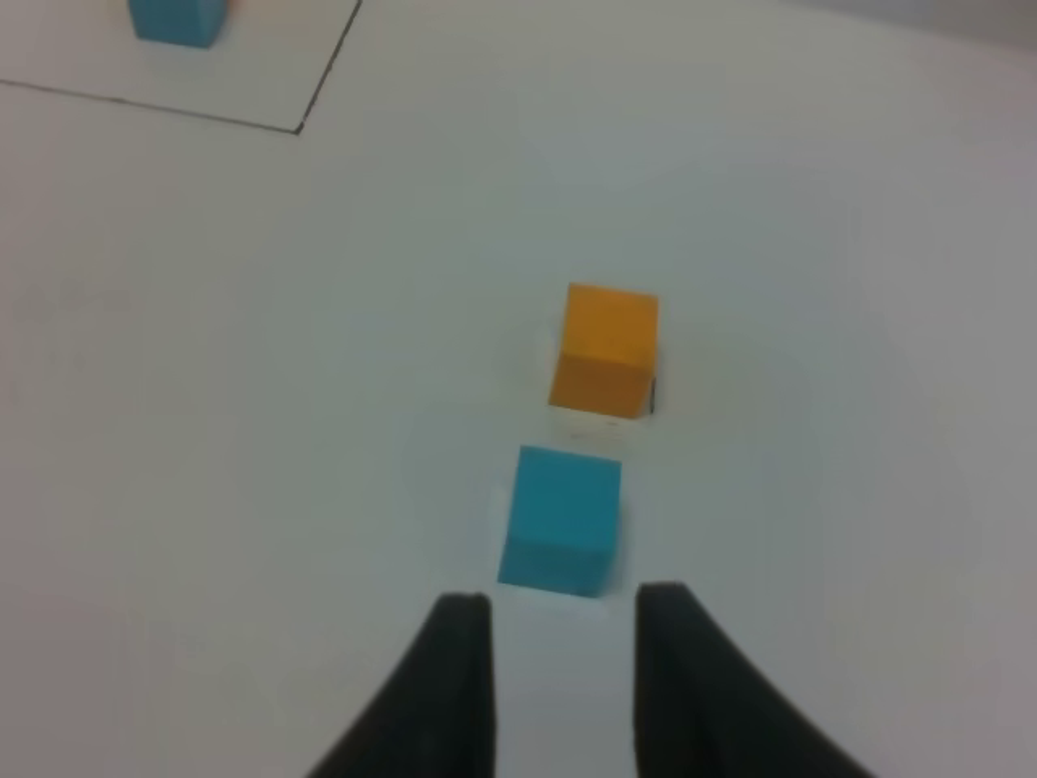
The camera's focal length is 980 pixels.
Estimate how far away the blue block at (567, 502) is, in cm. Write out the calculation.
Physical size: about 5.3 cm
Edge pixels: (552, 591), (576, 454)
Apparent size = sqrt((576 - 552)^2 + (591 - 454)^2) = 139 px
Distance = focal length * physical size / apparent size = 980 * 5.3 / 139 = 37.4 cm
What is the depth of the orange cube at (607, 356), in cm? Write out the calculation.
Physical size: about 5.4 cm
Edge pixels: (597, 413), (619, 290)
Apparent size = sqrt((619 - 597)^2 + (413 - 290)^2) = 125 px
Distance = focal length * physical size / apparent size = 980 * 5.4 / 125 = 42.3 cm
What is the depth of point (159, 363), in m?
0.422
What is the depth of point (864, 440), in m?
0.445
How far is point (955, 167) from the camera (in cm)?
57.1
